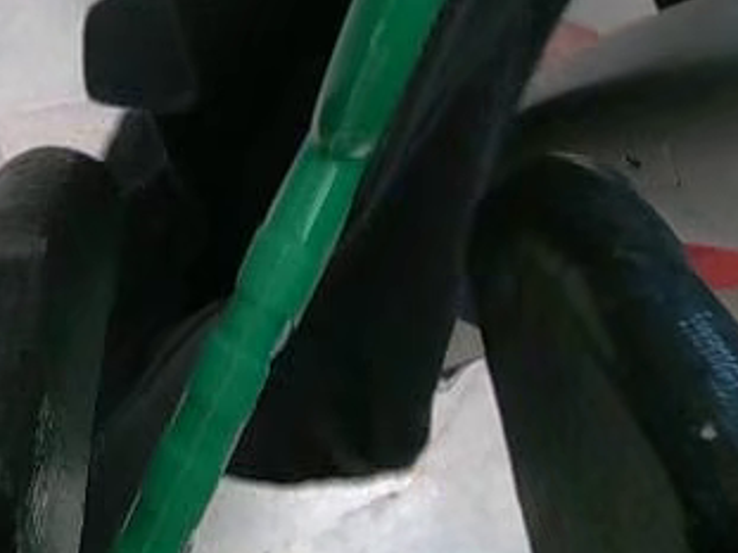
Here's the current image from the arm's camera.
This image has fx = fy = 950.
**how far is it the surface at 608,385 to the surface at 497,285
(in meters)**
0.020 m.

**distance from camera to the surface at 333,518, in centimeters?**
79.1 cm.

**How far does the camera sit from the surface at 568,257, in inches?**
3.2 in.

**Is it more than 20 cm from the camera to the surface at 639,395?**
No.

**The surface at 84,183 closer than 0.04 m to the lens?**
No.

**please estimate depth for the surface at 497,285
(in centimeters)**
9.2 cm.

